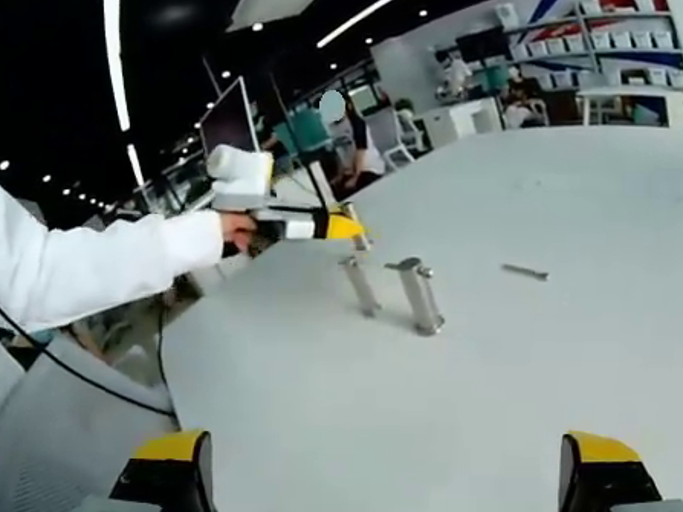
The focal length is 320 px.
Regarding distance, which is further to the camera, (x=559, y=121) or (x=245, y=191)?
(x=559, y=121)

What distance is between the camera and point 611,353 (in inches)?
6.10

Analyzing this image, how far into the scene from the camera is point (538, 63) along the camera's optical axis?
149.27 inches

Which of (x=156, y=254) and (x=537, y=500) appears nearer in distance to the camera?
(x=537, y=500)

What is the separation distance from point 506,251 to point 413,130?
355.2 centimetres

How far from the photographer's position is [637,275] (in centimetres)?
19.7

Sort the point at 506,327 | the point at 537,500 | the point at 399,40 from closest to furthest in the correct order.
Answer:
the point at 537,500
the point at 506,327
the point at 399,40

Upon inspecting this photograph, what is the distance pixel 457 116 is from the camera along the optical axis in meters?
3.209

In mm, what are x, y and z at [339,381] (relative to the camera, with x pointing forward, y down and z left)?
(253, 102, 2)

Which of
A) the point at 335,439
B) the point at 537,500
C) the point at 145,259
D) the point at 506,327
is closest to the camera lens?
the point at 537,500

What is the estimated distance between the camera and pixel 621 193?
32.8 cm

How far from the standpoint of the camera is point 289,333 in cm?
35.4

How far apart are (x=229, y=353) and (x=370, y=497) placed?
0.886ft

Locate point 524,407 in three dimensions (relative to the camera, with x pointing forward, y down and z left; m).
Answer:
(0.159, 0.090, -0.111)

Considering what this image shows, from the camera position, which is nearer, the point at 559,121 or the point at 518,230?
the point at 518,230

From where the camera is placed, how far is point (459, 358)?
222mm

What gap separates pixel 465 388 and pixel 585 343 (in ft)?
0.314

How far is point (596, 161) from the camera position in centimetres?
46.2

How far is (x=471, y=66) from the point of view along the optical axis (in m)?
3.536

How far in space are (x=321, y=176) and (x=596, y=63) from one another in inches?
178.71

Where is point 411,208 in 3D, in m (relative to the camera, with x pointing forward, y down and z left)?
(0.571, -0.087, -0.125)

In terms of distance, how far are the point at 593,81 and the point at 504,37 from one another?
1.713m

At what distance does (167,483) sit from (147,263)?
0.300m
